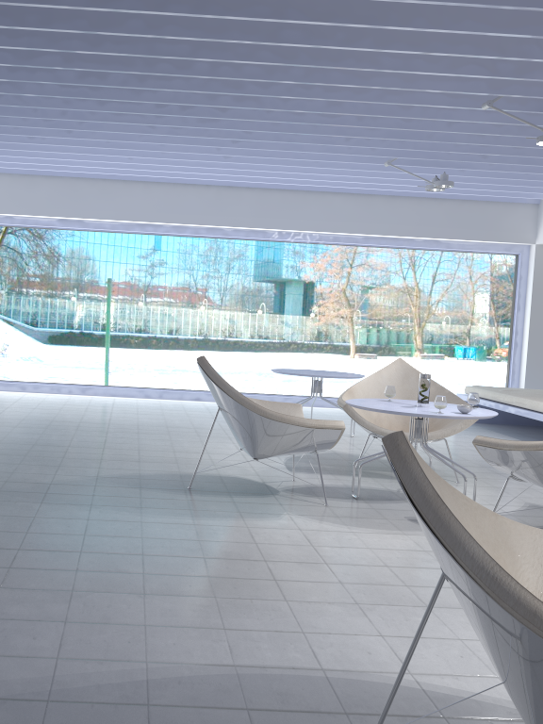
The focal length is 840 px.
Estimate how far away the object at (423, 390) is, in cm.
475.5
